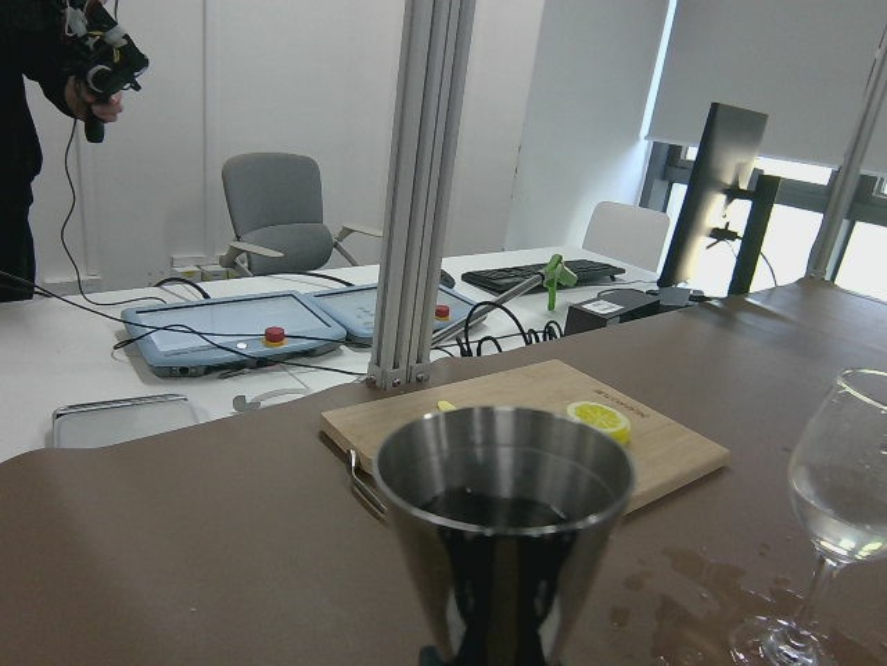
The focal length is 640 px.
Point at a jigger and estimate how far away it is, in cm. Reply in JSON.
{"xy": [506, 496], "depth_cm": 19.3}
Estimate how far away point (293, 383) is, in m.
0.919
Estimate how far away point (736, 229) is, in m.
1.382
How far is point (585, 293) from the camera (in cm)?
151.9
